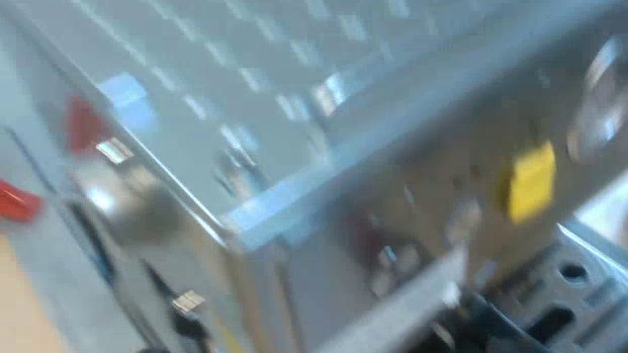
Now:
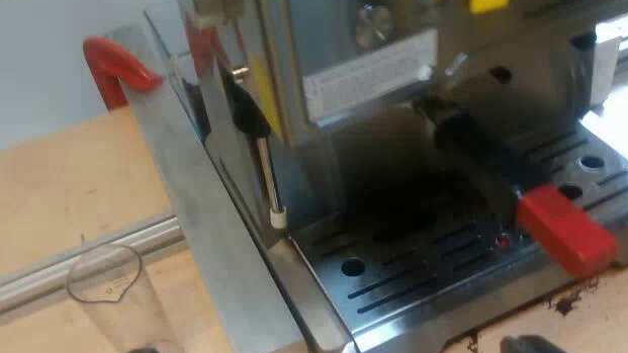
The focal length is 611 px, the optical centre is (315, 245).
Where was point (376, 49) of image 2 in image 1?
[395, 290]
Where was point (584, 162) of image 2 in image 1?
[564, 272]
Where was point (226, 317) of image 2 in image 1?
out of view
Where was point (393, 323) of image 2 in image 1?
out of view
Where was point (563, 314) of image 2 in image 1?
out of view
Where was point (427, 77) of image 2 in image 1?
[452, 295]
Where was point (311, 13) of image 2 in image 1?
[317, 285]
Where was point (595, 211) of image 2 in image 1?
[595, 338]
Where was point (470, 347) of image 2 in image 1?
out of view
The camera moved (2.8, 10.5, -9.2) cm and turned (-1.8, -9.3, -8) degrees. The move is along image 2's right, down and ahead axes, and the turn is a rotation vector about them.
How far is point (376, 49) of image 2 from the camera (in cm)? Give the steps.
Match in image 1: (395, 290)
Lens distortion: small
Without the rotation = (395, 290) rotated by (1.8, 9.3, 8) degrees = (492, 290)
Disparity in y = 290 - 49 = 241 px
Pixels from centre = 290 - 245 = 45 px
Depth = (focal length · move down - pixels from centre · move ahead) / disparity = (611 · 10.5 - 45 · (-9.2)) / 241 = (6415.5 - (-414)) / 241 = 6829.5 / 241 = 28.3 cm
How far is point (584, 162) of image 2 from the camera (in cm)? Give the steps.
Match in image 1: (564, 272)
Lens distortion: small
Without the rotation = (564, 272) rotated by (1.8, 9.3, 8) degrees = (682, 299)
Disparity in y = 299 - 162 = 137 px
Pixels from centre = 299 - 245 = 54 px
Depth = (focal length · move down - pixels from centre · move ahead) / disparity = (611 · 10.5 - 54 · (-9.2)) / 137 = (6415.5 - (-496.8)) / 137 = 6912.3 / 137 = 50.5 cm
